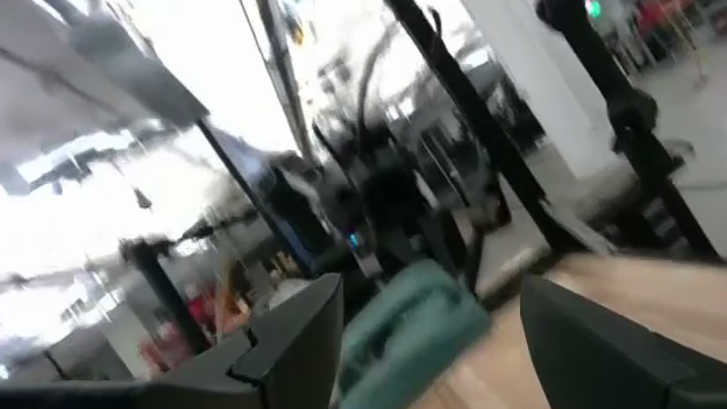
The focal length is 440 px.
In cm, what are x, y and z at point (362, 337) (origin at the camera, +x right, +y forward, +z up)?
(0.0, 20.1, -6.1)

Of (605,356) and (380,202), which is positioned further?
(380,202)

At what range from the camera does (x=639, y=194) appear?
78.7cm

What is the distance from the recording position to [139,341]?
4.227 meters

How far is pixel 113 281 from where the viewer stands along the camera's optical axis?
4.216 m

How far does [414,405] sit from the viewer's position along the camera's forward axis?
22.82 inches

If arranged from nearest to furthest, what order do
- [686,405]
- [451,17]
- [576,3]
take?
[686,405]
[576,3]
[451,17]

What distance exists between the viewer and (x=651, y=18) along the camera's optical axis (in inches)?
156.04

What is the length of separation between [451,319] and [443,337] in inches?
1.14

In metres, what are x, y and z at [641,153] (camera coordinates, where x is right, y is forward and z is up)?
(0.487, 0.739, 0.090)

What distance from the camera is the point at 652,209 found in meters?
0.789

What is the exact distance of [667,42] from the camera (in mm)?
3999

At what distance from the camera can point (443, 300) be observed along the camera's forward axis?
64.1 centimetres

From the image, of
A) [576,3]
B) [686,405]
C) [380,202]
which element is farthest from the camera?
[576,3]

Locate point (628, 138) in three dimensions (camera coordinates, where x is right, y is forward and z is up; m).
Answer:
(0.462, 0.739, 0.115)

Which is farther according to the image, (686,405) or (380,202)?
(380,202)

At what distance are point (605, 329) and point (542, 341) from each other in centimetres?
2.0

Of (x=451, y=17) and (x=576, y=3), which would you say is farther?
(x=451, y=17)

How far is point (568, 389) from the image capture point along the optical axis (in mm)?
80

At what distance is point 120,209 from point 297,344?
4.456 meters

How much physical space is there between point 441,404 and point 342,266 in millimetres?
291

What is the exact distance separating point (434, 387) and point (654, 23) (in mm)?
4701

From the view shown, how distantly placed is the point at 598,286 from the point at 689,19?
4.767 meters
